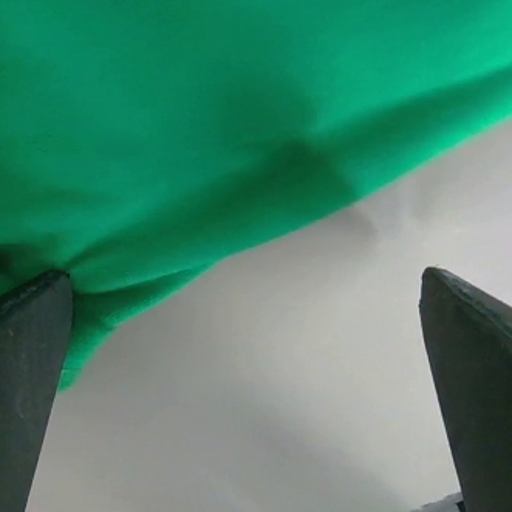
you're the gripper. is the green t-shirt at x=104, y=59 less than 10 cm from your fingertips?
Yes.
